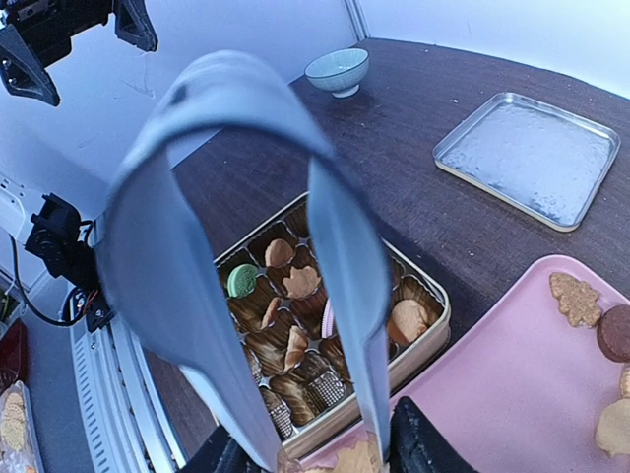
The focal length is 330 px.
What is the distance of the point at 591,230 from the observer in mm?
244

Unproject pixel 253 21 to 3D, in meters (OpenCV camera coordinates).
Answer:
(-0.139, -0.445, 0.591)

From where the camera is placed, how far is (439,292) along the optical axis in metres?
0.213

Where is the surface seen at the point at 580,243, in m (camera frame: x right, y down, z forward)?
(0.238, 0.009, 0.241)

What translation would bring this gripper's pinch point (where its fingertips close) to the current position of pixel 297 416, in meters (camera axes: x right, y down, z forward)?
(-0.016, 0.067, 0.108)

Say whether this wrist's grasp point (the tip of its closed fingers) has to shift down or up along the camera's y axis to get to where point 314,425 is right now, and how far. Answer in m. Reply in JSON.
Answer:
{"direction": "down", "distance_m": 0.063}

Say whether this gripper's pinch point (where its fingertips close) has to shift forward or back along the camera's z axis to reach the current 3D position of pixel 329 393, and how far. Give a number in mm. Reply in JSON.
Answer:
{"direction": "forward", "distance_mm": 126}

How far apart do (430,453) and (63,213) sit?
498mm

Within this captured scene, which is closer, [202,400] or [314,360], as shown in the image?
[314,360]

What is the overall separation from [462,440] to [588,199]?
25.6 centimetres

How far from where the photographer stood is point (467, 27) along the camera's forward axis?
0.504 metres

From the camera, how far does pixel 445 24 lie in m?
0.536

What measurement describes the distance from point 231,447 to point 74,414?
1.373 ft

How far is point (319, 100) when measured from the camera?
56.0 cm

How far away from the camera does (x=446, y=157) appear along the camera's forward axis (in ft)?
1.184

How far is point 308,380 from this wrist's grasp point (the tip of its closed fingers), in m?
0.140

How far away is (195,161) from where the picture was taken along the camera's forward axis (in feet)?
1.891

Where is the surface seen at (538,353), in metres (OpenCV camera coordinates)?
(0.163, 0.088, 0.201)

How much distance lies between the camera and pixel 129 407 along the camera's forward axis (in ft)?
0.959

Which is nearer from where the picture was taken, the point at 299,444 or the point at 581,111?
the point at 299,444

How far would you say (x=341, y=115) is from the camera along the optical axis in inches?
19.65

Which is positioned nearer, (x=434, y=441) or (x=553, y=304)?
(x=434, y=441)

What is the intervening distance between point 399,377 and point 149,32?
327mm

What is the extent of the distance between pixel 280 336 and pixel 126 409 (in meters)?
0.218

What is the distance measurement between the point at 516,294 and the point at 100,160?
70.1cm

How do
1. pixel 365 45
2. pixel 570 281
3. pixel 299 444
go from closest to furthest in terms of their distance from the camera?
pixel 299 444 → pixel 570 281 → pixel 365 45

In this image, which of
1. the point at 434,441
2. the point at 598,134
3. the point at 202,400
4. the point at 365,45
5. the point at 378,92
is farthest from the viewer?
the point at 365,45
